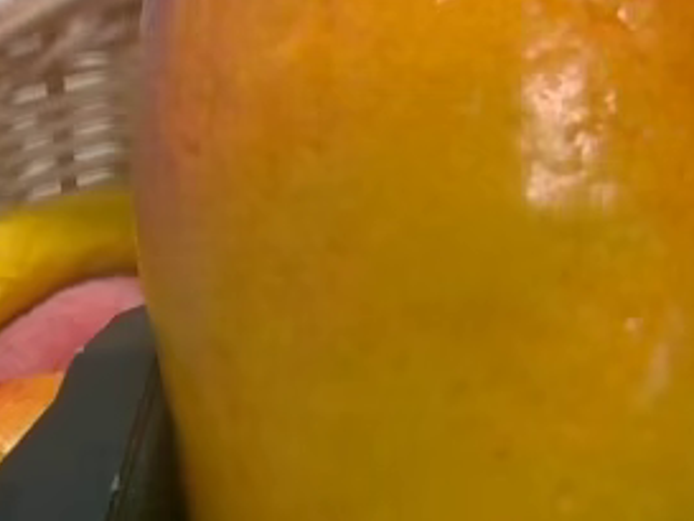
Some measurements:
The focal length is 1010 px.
Measured from the camera, point (x=313, y=196) is 6 cm away.
In this image, the depth of point (x=291, y=62) is roughly 6 cm.
As the crow flies, point (x=268, y=189) to point (x=148, y=318) is 2 cm.
Relative to the camera, point (x=207, y=430) sits at a depth of 7 cm.
The distance between the lens and point (x=148, y=395) is 7 cm.
From where the picture was taken, point (x=268, y=189) is about 6 cm away.
From the viewpoint of this photo, point (x=148, y=209) is 7 cm away.
Point (x=148, y=395) lies at a distance from point (x=313, y=196) of about 2 cm.
